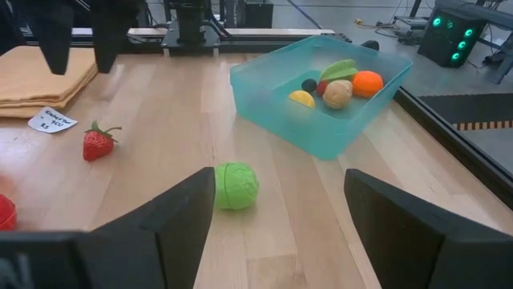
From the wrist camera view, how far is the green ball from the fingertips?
approx. 0.144 m
